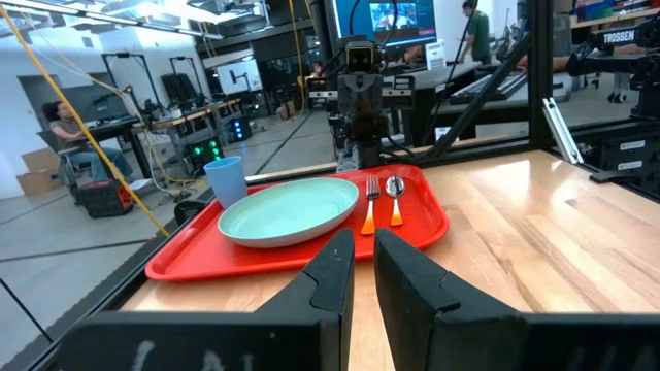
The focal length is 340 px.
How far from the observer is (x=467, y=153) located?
28.59 inches

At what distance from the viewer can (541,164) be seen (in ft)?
2.067

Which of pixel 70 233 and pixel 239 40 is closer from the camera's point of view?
pixel 70 233

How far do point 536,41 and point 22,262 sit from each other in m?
4.154

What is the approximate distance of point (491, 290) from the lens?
1.119 ft

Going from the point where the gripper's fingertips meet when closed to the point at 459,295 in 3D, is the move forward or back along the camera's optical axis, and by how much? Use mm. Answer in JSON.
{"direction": "back", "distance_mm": 46}

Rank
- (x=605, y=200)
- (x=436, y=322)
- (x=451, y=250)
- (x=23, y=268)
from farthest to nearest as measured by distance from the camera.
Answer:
1. (x=23, y=268)
2. (x=605, y=200)
3. (x=451, y=250)
4. (x=436, y=322)

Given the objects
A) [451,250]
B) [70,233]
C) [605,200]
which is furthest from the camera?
[70,233]

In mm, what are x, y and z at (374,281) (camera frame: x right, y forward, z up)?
(50, 395, -110)

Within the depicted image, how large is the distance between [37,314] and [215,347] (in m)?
2.909

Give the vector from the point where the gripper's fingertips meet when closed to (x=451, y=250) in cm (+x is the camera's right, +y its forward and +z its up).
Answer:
(14.0, 31.5, -6.0)

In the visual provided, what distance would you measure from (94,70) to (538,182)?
5.729m

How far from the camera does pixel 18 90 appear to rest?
4.892 m

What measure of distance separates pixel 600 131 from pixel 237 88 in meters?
5.163

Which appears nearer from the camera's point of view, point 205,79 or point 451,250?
point 451,250

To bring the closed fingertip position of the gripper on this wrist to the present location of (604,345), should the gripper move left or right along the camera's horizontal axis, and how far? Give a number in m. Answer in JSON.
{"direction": "right", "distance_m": 0.019}

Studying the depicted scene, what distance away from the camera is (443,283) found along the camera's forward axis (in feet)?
0.223

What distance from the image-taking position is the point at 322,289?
0.066 m

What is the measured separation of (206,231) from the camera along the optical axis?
25.30 inches

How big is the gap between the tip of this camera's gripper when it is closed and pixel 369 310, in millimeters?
266

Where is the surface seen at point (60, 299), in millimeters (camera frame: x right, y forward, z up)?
(-1852, 2246, -752)

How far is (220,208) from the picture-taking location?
0.723 meters

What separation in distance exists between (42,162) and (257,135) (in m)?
3.323

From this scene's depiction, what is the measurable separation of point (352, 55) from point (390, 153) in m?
0.259

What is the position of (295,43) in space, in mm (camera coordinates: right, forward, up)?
(-550, 4899, 2133)

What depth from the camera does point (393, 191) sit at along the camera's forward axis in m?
0.619

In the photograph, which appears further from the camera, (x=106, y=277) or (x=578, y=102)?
(x=578, y=102)
